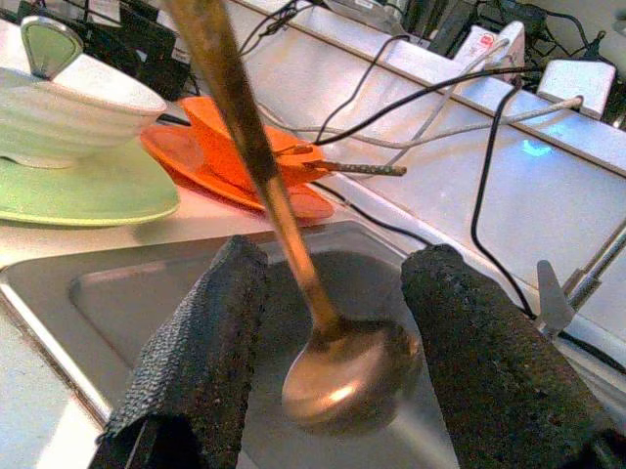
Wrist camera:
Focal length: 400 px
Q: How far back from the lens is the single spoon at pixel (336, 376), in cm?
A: It's 10.8 cm away.
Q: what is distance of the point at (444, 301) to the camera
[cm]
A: The point at (444, 301) sits about 8.2 cm away.
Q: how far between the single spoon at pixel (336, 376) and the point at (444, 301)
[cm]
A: About 4.2 cm apart.
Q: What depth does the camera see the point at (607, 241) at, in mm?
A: Its depth is about 407 mm.
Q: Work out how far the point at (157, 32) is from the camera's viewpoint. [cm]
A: Roughly 62.0 cm from the viewpoint.
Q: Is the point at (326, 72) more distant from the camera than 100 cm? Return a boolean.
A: false
